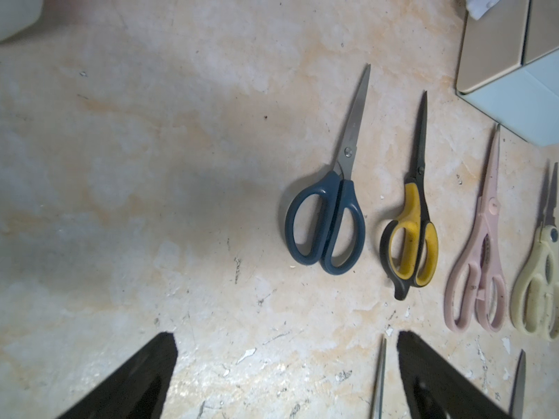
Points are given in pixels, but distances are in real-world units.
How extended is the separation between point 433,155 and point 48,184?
0.948ft

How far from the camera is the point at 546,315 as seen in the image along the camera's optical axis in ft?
0.795

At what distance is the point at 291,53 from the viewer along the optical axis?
18.0 cm

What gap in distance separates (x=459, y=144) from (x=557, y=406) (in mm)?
315

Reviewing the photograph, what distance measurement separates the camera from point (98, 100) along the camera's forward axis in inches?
5.68

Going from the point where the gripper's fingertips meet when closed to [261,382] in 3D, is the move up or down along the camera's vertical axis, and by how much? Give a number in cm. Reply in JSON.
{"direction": "down", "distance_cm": 6.1}

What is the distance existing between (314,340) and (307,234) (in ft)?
0.246

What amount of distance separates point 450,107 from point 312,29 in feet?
0.510

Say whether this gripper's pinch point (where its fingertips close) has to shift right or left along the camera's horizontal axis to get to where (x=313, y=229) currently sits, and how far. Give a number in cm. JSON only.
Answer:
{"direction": "right", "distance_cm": 2.1}

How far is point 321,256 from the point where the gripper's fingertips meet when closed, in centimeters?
8.3

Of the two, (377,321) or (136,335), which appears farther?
(377,321)

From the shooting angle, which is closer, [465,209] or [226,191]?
[226,191]

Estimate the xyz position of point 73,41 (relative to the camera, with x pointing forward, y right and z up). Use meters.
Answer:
(0.143, -0.119, 0.091)

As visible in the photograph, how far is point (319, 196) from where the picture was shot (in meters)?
0.181

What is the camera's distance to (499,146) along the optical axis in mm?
238

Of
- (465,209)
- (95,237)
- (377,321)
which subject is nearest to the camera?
(95,237)

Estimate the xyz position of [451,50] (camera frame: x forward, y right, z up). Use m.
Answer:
(0.231, 0.178, 0.153)

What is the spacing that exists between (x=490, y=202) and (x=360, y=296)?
17.1cm

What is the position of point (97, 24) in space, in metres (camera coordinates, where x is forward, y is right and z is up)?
(0.146, -0.108, 0.103)

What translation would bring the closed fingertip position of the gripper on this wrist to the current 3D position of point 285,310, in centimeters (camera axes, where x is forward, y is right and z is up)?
(7.5, -0.1, -1.8)

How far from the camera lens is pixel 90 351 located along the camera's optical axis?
0.137 meters

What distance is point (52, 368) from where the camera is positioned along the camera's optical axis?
0.434 feet

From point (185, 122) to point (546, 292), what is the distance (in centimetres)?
39.3

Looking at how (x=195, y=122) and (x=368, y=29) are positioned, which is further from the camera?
(x=368, y=29)

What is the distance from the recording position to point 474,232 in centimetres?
22.5

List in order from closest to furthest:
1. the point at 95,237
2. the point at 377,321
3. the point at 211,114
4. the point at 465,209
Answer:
the point at 95,237, the point at 211,114, the point at 377,321, the point at 465,209

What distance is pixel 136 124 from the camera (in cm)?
14.9
